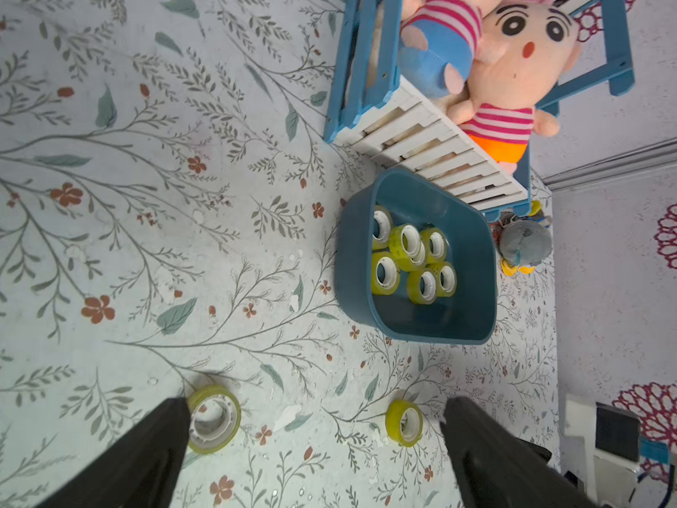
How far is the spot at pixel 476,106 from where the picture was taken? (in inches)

14.9

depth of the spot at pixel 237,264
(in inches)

10.0

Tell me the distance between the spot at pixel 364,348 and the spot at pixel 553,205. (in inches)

32.6

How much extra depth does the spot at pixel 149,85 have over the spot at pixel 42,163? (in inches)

1.7

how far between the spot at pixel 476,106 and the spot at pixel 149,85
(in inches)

14.6

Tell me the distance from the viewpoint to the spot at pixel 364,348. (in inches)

13.3

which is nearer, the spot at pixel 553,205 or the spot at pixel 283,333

spot at pixel 283,333

